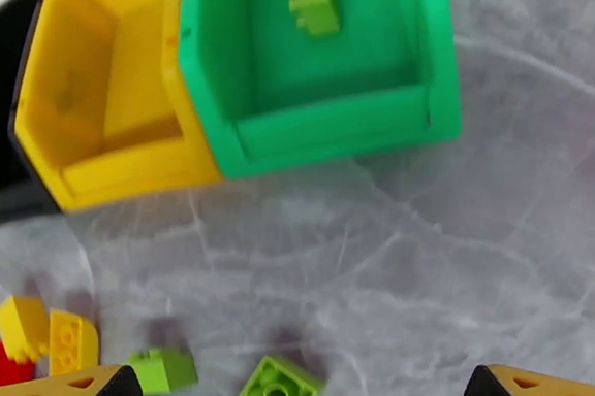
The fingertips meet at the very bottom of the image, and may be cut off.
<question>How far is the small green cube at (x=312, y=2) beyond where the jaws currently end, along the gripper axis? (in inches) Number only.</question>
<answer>7</answer>
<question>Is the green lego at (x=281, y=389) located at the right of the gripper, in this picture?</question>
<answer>No.</answer>
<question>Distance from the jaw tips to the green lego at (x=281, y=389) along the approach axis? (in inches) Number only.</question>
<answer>3</answer>
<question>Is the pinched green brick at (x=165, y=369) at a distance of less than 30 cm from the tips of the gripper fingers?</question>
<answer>Yes.</answer>
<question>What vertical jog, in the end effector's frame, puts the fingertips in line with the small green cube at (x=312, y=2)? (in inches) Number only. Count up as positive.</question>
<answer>3</answer>
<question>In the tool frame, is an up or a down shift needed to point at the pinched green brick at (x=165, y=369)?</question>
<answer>down</answer>
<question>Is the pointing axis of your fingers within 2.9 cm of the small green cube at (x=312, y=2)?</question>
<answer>No.</answer>
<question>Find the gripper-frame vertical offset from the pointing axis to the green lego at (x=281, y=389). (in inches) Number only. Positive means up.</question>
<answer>-4</answer>
